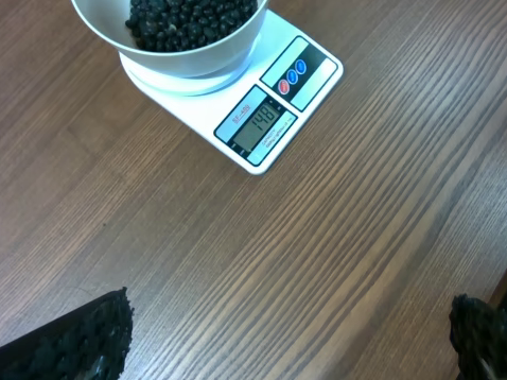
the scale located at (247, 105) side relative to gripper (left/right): Left
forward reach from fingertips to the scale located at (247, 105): 269 mm
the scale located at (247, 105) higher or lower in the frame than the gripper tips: Higher
